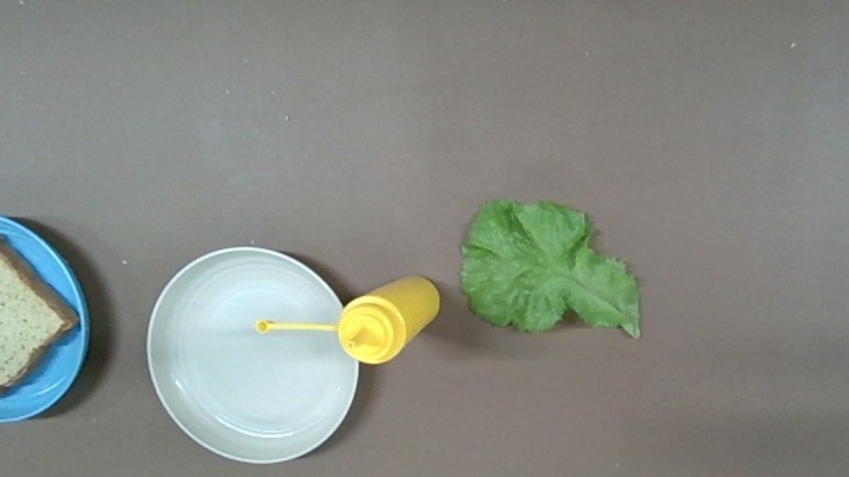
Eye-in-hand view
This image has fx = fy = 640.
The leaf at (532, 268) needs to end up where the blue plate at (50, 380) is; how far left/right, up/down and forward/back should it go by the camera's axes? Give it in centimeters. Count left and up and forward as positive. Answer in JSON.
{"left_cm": 45.4, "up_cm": -10.3, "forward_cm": 5.1}

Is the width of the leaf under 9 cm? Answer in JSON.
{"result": false}

